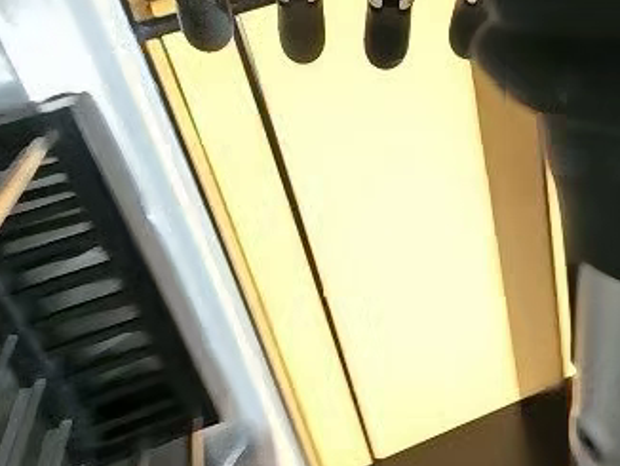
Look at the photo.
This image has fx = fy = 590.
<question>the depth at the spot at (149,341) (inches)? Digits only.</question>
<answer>14.7</answer>
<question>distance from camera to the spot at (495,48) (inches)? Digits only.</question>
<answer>2.5</answer>
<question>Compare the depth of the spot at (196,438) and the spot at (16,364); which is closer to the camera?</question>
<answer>spot at (16,364)</answer>
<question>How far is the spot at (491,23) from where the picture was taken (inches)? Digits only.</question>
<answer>2.5</answer>
